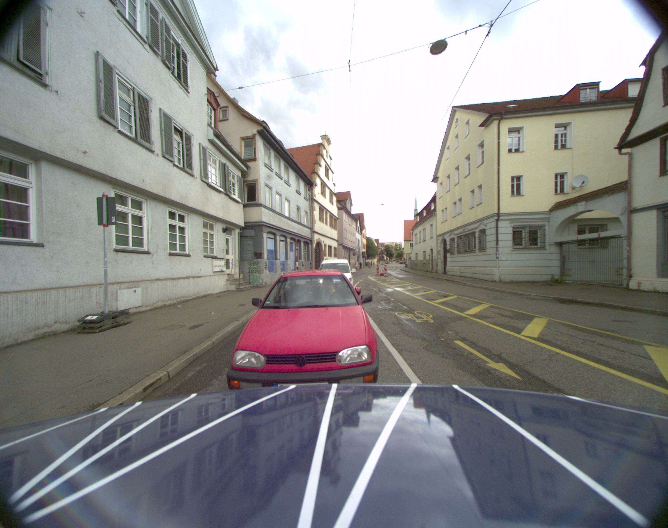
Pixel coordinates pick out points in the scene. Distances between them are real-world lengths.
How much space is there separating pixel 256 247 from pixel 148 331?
359 inches

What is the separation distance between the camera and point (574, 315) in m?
7.09

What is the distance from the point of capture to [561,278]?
14295mm

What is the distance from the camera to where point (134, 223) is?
7009 millimetres

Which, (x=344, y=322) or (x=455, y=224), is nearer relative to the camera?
(x=344, y=322)

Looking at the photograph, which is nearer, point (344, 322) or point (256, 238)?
point (344, 322)

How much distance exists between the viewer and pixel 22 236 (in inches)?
177

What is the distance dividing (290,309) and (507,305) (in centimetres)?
842

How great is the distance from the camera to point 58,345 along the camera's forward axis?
4.61 meters

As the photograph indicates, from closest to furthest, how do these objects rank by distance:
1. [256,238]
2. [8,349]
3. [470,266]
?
[8,349] < [256,238] < [470,266]

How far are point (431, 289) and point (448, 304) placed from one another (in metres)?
5.14

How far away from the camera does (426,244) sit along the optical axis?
3264cm

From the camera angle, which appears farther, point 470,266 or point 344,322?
point 470,266

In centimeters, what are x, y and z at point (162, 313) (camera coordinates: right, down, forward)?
(-545, 147, 741)

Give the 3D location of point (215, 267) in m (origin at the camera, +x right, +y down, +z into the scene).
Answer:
(-5.59, 0.03, 10.90)

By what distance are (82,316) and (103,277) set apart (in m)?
1.04

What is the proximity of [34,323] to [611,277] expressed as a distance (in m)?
25.2

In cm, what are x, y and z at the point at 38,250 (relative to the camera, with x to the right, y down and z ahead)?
(-581, -30, 458)

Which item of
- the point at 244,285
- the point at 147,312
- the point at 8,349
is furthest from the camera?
the point at 244,285

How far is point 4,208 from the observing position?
4.38 metres

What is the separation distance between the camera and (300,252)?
21058 millimetres

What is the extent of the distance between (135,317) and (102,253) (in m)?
1.93

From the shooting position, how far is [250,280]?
14331mm
